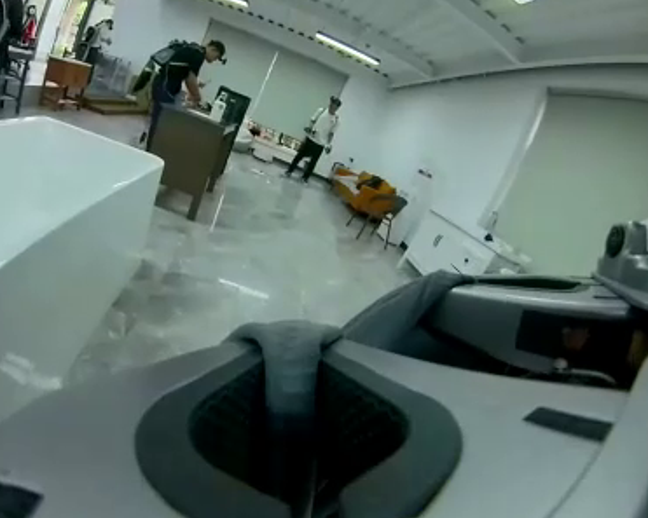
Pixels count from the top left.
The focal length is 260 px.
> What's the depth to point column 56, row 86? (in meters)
Approximately 2.06 m.
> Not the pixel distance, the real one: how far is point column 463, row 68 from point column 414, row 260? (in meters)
Approximately 2.85 m.
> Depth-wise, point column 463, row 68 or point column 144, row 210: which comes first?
Point column 144, row 210.
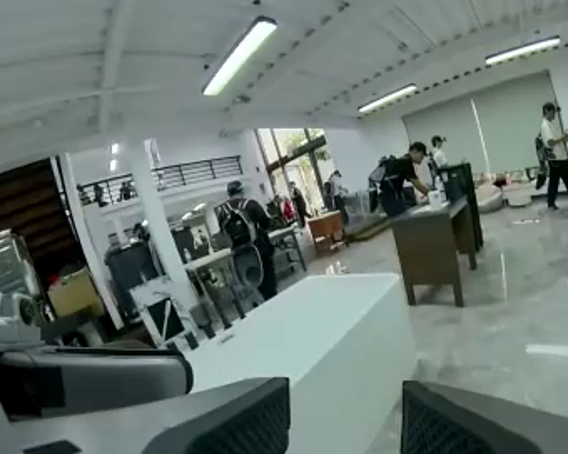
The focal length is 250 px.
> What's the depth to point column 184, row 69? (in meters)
Approximately 2.70 m.
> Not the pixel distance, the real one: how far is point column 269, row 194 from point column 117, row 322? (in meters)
Approximately 3.53 m.
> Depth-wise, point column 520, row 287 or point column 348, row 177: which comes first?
Point column 520, row 287.
